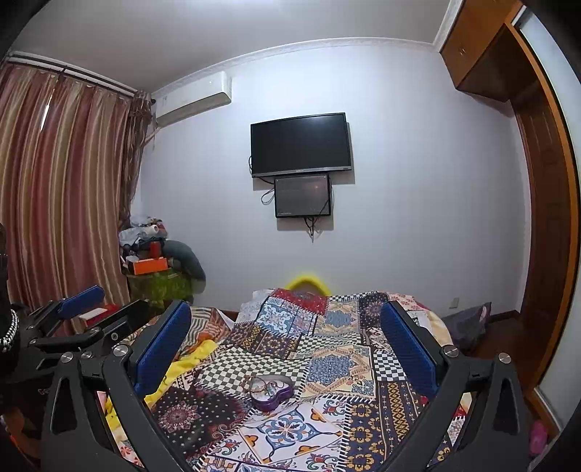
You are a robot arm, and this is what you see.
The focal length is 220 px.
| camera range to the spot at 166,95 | 1.7m. |
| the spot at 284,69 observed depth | 1.5m. |
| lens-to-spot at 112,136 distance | 1.5m. |
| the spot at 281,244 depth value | 1.7m. |
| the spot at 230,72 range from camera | 1.6m. |
